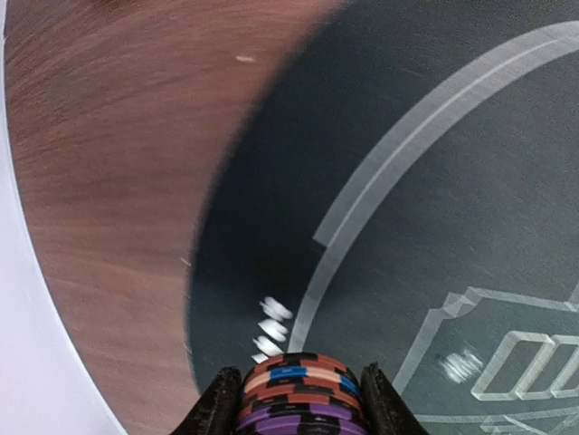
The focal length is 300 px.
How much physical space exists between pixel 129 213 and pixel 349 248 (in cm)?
9.5

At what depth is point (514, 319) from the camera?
4.51 inches

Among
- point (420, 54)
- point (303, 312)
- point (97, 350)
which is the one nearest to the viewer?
point (420, 54)

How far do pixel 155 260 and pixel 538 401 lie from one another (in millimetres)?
240

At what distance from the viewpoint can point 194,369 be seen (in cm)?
14.3

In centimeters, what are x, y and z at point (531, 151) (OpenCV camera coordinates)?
(8.9, -2.9, 9.1)

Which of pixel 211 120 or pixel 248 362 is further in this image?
pixel 248 362

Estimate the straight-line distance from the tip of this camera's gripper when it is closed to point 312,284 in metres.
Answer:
0.039

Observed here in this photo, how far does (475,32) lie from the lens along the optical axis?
0.261ft

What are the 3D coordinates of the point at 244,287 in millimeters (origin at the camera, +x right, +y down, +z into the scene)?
(-22, 25, 122)

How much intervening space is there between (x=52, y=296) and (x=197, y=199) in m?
0.133

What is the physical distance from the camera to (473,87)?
0.087 metres

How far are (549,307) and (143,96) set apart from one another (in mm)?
207

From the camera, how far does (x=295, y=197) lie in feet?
0.353

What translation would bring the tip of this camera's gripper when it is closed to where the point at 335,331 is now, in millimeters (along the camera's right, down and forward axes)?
(15, -8, 31)

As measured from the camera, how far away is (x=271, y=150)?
0.339 ft

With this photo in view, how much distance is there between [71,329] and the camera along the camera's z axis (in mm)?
152

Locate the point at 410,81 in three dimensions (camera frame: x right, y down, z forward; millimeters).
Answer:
(38, -49, 90)

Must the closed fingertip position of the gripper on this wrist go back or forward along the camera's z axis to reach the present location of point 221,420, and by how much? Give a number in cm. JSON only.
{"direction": "back", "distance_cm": 2.9}

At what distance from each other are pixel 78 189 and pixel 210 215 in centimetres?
7.3

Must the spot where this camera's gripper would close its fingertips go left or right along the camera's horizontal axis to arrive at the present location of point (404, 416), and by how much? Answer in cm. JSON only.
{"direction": "right", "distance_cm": 2.5}

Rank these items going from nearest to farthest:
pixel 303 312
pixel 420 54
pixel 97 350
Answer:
pixel 420 54
pixel 303 312
pixel 97 350

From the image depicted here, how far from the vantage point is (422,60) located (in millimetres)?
87

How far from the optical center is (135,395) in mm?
163

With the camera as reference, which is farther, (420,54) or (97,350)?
(97,350)

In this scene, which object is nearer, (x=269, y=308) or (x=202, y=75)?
(x=202, y=75)

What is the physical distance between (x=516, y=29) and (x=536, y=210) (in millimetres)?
72
